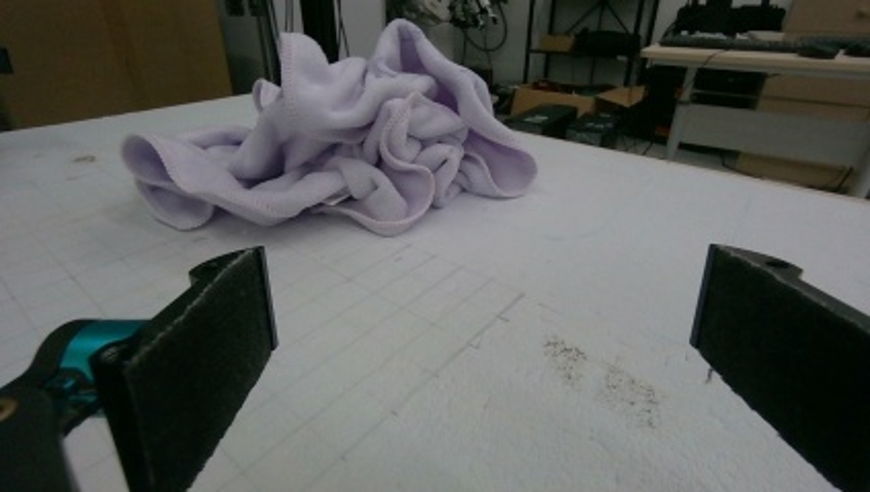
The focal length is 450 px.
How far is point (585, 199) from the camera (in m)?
0.329
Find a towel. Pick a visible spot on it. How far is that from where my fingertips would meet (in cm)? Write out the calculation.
Where the fingertips would meet: pixel (469, 271), depth ≈ 11.2 cm
Towel: pixel (378, 138), depth ≈ 27.4 cm
Ahead = object depth - fingertip depth = 27.4 - 11.2 = 16.2 cm
Right of the fingertips ≈ -4.3 cm
Down from the fingertips ≈ -7.2 cm
Total distance = √(ahead² + right² + down²) = √(16.2² + (-4.3)² + (-7.2)²) = 18.2 cm
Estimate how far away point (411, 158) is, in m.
0.293
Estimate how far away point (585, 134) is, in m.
1.705
